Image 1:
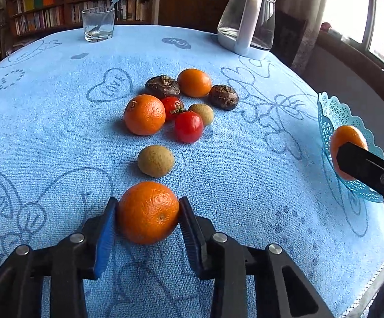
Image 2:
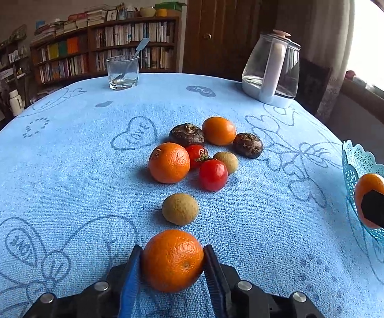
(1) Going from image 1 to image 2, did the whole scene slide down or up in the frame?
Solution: down
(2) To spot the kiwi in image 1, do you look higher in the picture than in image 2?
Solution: yes
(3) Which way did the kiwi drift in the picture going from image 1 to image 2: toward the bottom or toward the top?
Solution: toward the bottom
